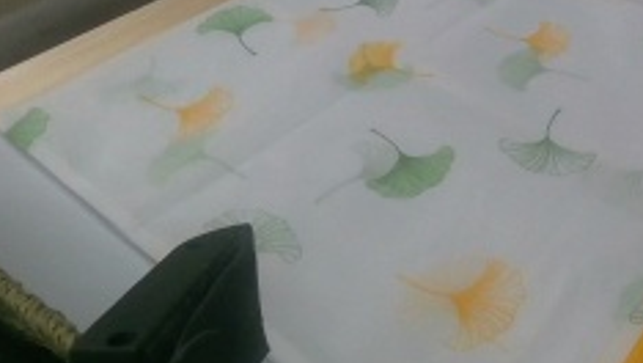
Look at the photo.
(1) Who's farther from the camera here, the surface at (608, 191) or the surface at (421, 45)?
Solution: The surface at (421, 45) lies farther out.
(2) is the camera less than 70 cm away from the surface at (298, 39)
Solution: Yes.
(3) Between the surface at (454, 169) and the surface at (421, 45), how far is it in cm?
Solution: It's about 12.9 cm.
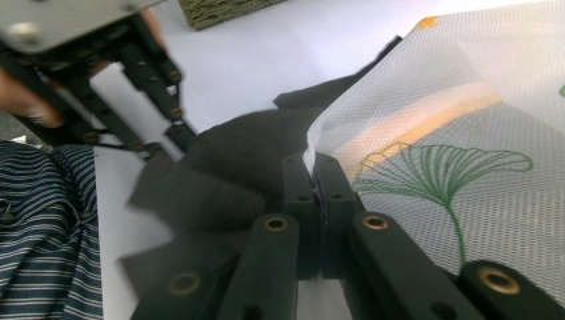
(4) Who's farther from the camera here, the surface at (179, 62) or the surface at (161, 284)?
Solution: The surface at (179, 62) lies farther out.
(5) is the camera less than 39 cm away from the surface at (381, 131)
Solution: Yes.
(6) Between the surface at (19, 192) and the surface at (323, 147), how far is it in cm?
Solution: It's about 31.1 cm.
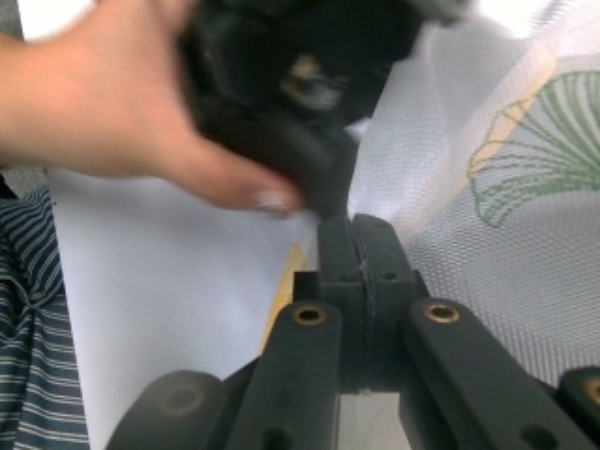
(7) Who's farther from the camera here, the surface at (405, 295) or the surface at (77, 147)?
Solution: The surface at (77, 147) lies farther out.
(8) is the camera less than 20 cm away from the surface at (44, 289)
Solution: No.
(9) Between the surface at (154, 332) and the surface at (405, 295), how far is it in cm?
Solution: It's about 17.7 cm.
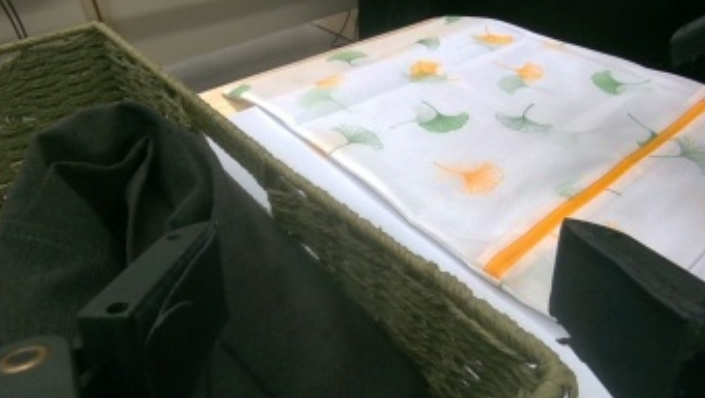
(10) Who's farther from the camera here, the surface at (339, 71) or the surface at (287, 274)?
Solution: The surface at (339, 71) lies farther out.
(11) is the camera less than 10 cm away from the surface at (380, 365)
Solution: No.
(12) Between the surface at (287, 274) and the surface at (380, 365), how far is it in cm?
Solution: It's about 5.4 cm.
